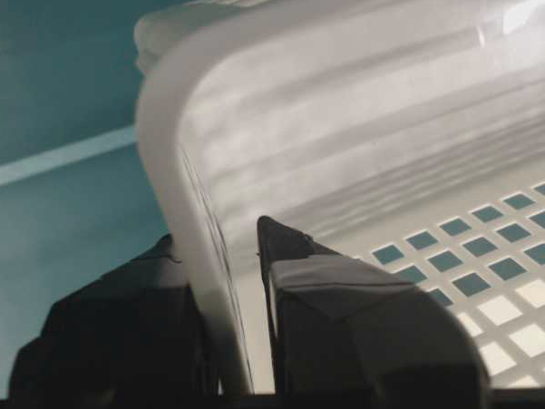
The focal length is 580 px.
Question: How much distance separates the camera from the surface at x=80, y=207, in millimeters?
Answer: 405 mm

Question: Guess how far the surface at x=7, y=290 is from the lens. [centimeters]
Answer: 40.8 cm

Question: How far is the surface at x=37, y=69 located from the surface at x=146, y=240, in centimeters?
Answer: 14.7 cm

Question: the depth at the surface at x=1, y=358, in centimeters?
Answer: 42.7 cm

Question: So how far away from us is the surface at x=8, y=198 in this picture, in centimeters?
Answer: 38.2 cm

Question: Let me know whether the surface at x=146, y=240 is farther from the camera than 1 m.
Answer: No

